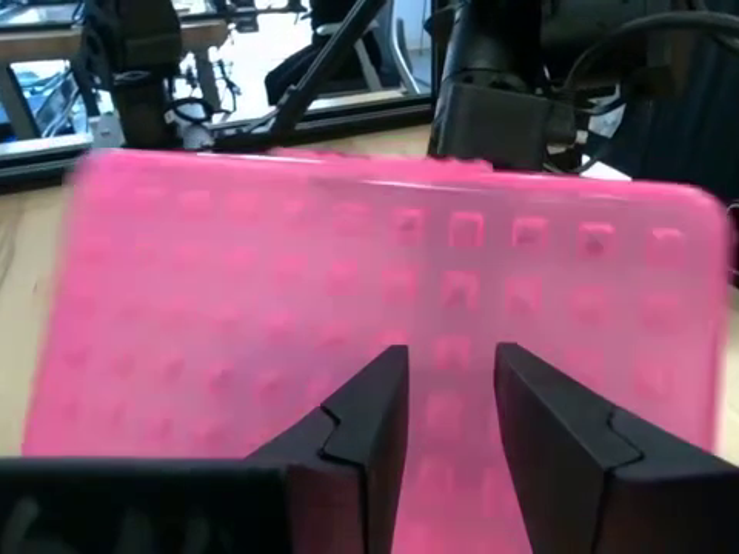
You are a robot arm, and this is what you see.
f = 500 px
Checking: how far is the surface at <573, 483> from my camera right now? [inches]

2.6

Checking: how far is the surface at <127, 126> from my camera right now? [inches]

21.2

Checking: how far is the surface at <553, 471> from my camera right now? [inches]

2.8

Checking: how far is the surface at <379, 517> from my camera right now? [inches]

2.7

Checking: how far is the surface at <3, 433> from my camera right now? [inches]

10.6

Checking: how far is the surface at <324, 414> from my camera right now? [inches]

2.9

